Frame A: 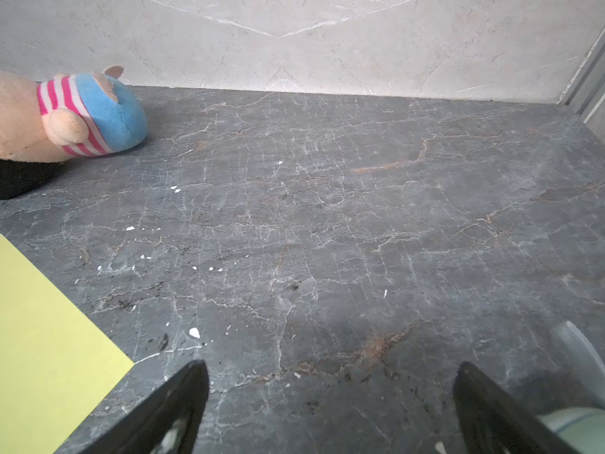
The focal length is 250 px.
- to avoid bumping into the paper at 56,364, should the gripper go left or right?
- Right.
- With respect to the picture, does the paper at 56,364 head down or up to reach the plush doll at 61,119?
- Up.
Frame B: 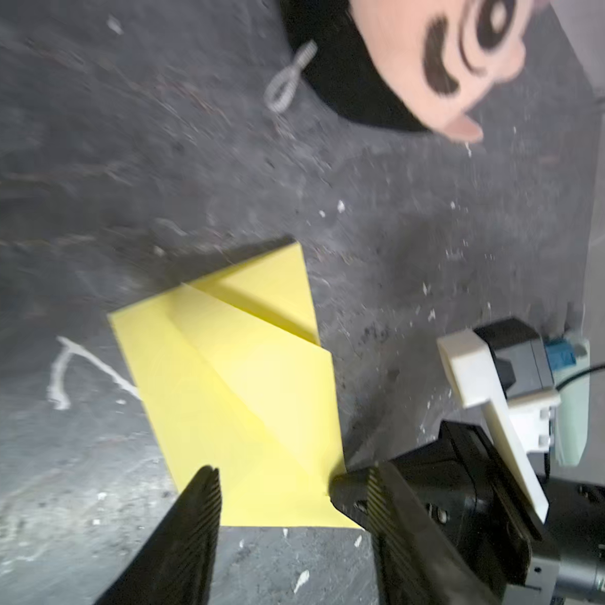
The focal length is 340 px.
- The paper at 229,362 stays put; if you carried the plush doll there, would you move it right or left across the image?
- Left.
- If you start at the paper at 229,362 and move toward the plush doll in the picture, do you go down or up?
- Up.
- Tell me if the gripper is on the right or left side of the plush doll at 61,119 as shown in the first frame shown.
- Right.
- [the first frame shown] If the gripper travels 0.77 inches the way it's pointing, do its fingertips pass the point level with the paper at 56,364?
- Nope.
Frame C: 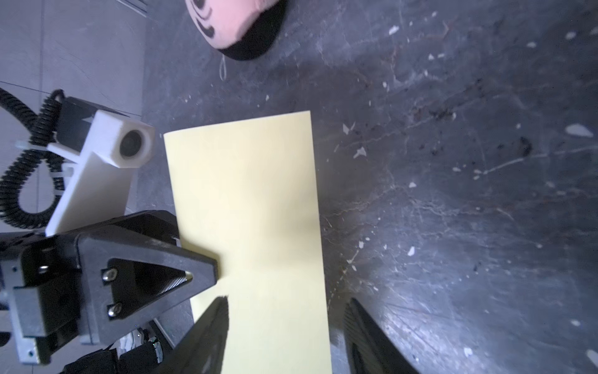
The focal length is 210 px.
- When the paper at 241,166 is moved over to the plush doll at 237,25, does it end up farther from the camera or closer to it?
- Farther.
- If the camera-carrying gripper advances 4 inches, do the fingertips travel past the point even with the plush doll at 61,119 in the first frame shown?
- Nope.
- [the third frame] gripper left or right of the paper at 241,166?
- Right.
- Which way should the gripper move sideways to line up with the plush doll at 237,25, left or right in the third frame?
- Left.
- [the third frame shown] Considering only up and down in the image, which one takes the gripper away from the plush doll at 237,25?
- Down.
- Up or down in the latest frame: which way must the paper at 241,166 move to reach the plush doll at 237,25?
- Up.
